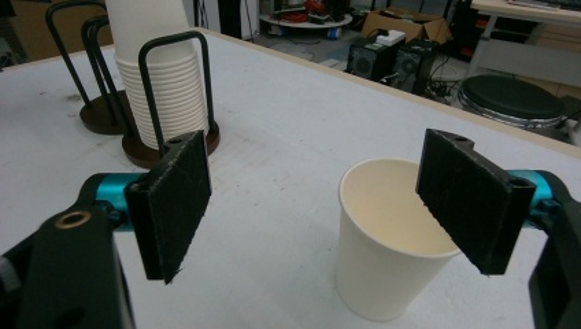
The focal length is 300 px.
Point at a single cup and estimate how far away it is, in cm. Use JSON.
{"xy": [384, 262], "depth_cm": 15.0}
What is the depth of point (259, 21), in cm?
290.5
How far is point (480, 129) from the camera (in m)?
0.402
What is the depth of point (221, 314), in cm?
20.0
